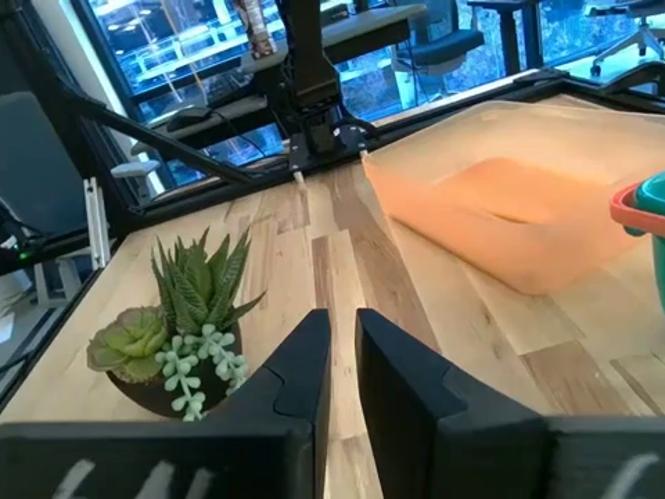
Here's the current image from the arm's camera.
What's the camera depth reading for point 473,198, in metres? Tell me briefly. Point 473,198 is at a depth of 0.480 m.
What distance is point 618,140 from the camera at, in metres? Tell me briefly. Relative to the camera, point 618,140 sits at a depth of 0.450 m.
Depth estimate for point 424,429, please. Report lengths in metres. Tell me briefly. From the lens, point 424,429 is about 0.063 m away.
